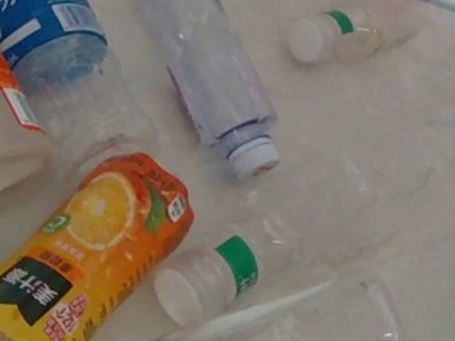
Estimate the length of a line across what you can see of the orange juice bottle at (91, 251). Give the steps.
True span ≈ 11.6 cm
Opposite edges: (10, 340), (165, 171)
Span in the image = √((165 - 10)² + (340 - 171)²) = 229 px
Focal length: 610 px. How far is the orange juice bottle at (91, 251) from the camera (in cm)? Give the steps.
Depth = focal length × true span / span in the image = 610 × 11.6 / 229 = 30.9 cm
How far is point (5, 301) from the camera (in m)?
0.257
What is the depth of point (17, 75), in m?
0.343
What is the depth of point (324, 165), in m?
0.492
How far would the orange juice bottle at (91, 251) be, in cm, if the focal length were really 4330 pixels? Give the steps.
Depth = focal length × true span / span in the image = 4330 × 11.6 / 229 = 219.3 cm
